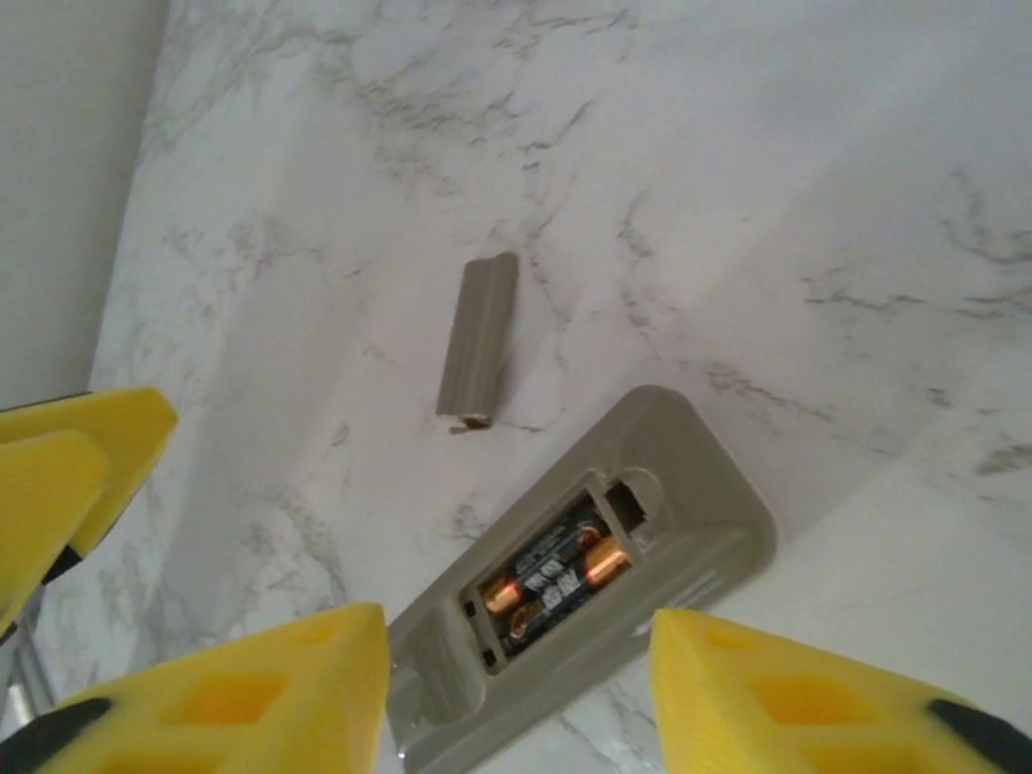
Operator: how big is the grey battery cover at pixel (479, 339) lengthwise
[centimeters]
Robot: Roughly 5.8 centimeters.
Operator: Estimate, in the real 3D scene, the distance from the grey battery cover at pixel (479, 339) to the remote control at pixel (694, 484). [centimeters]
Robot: Roughly 9.3 centimeters.
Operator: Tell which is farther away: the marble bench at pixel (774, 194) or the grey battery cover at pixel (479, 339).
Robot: The grey battery cover.
